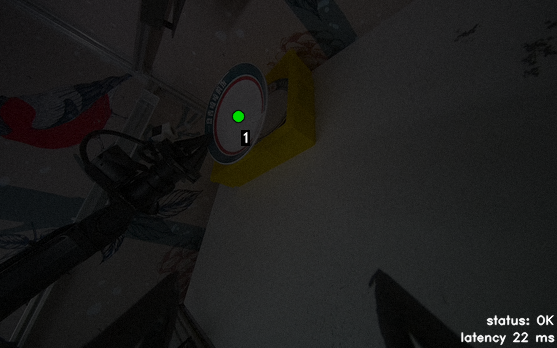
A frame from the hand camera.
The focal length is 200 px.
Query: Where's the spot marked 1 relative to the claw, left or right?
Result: left
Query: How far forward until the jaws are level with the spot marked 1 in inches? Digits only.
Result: 14.1
